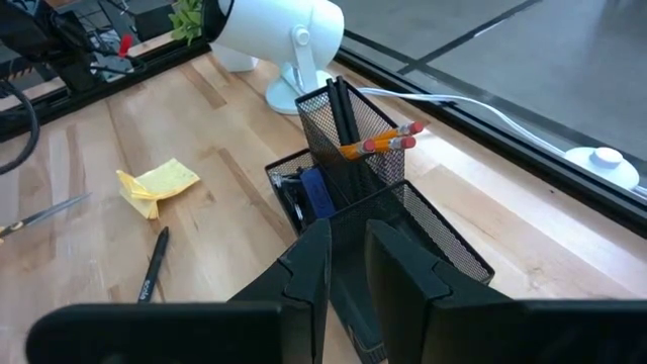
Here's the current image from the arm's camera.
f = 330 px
### Viewing this image upside down (turned, not mirrored), which side of the pencil at column 405, row 130 is the black pen at column 163, row 239 on, right or left?
right

### As seen from the camera, a string stretched from the gripper to the black pen at column 163, row 239 would run in which direction, left or right?
left

### Which would a lidar pulse from the camera bounce back from later: the pencil at column 405, row 130 or the black pen at column 163, row 239?
the black pen

### Were the two exactly the same model, which would appear bigger in this gripper's view, the black pen at column 163, row 239 or the pencil at column 405, row 130?
the pencil

